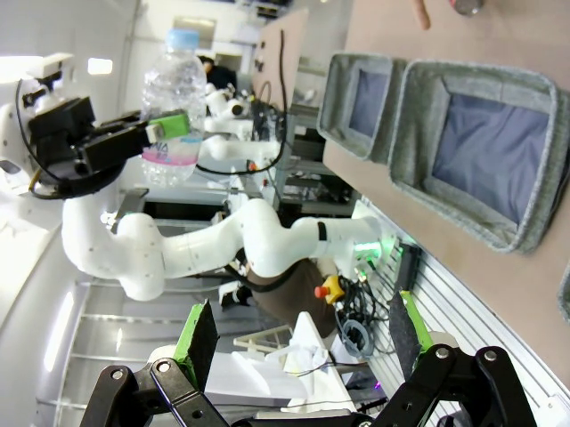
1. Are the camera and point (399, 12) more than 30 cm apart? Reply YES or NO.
YES
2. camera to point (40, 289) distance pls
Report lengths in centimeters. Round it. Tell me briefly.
Approximately 241 cm.
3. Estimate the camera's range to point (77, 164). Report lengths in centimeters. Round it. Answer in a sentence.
I'd estimate 30 cm.
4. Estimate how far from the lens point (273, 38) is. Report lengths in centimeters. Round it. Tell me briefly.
Maybe 207 cm.
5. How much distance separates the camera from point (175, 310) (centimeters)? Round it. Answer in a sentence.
The camera is 385 cm from point (175, 310).
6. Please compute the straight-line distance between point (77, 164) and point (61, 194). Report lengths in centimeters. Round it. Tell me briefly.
4 cm
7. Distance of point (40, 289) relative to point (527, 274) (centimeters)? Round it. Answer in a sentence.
That's roughly 335 cm.
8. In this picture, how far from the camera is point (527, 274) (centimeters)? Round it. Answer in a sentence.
I'd say 35 cm.
